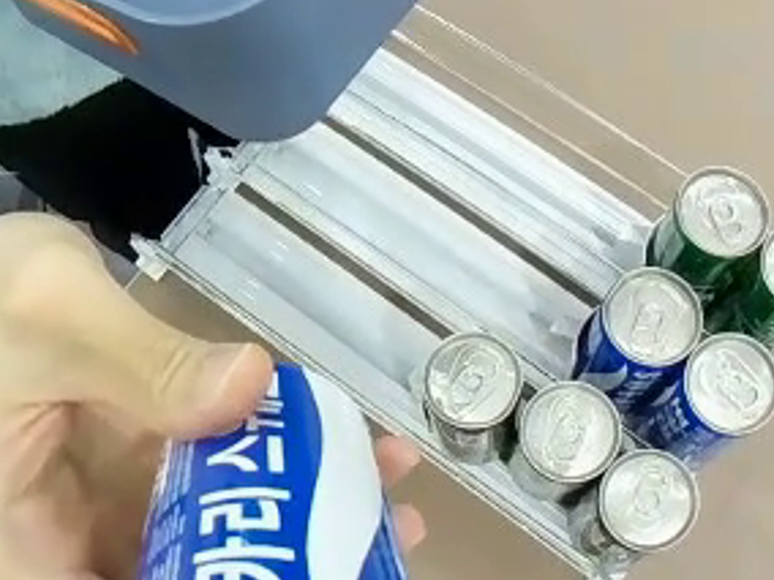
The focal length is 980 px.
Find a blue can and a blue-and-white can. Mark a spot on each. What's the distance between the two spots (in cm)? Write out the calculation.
Blue can: at (639, 336), depth ≈ 47.1 cm
Blue-and-white can: at (723, 396), depth ≈ 45.5 cm
Gap across the image ≈ 5.1 cm
Depth gap = 47.1 − 45.5 = 1.6 cm
Straight-line distance = √(gap across the image² + depth gap²) = √(5.1² + 1.6²) = 5.3 cm
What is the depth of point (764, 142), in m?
0.629
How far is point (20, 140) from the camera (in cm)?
81.5
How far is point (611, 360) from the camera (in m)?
0.489
